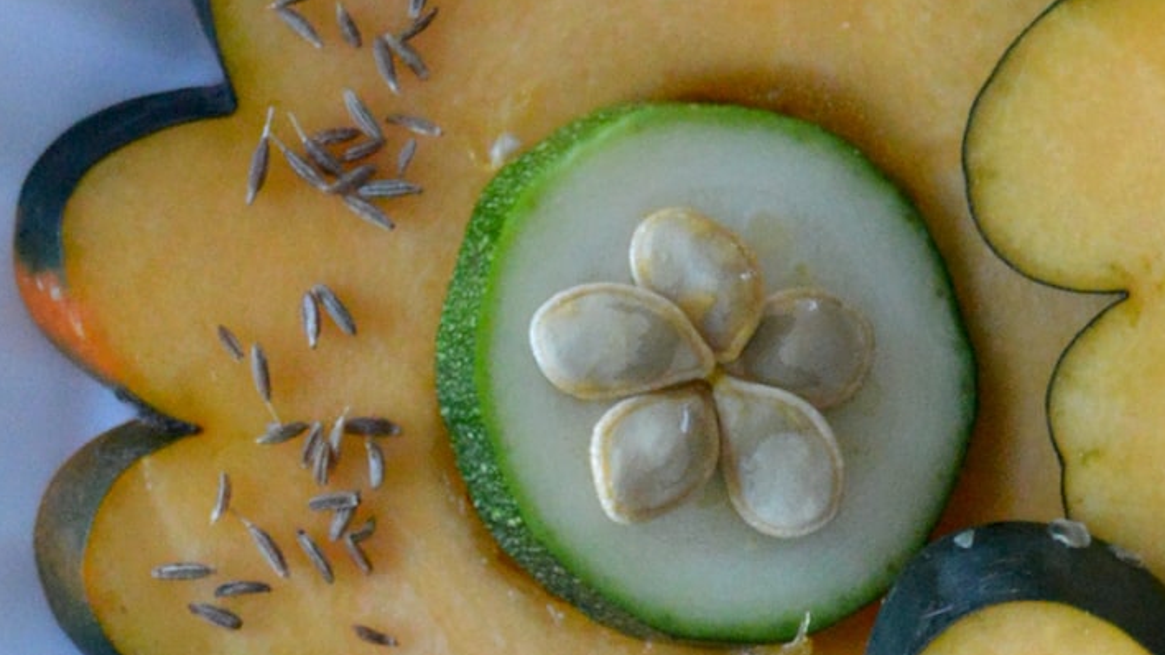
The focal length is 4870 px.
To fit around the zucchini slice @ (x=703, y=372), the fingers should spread four centimetres.
